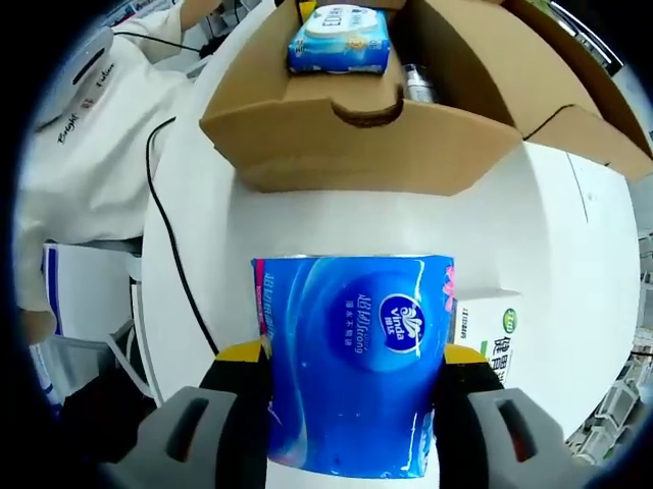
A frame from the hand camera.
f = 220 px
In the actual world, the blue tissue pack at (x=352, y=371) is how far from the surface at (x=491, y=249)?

5.9 inches

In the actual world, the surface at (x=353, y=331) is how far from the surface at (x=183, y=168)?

8.9 inches

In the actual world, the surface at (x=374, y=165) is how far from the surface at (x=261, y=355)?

4.6 inches

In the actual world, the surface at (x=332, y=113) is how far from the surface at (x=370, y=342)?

3.5 inches

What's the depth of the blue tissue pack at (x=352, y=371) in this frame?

2.8 inches

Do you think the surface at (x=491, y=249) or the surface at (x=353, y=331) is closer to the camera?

the surface at (x=353, y=331)

